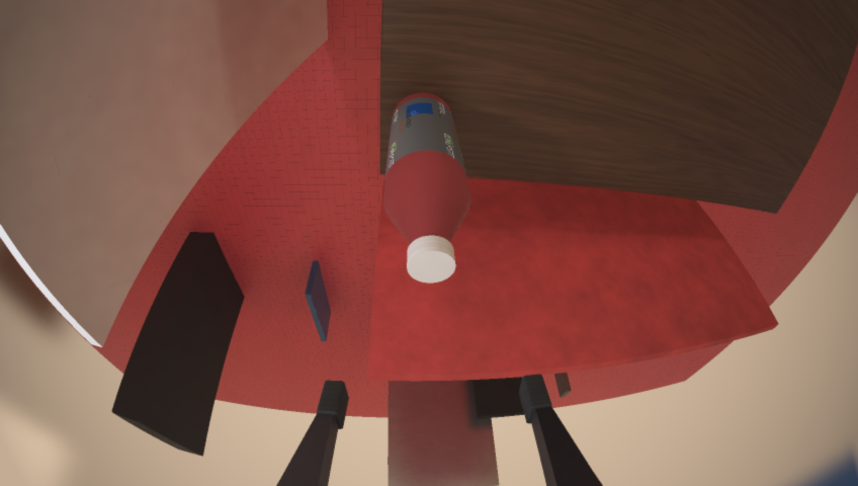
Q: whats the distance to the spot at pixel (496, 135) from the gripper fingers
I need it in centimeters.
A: 32.1
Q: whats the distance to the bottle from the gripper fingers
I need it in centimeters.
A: 14.2
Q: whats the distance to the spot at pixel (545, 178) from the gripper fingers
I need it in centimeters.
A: 36.2
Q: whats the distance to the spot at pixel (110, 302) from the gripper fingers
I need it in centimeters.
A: 33.5
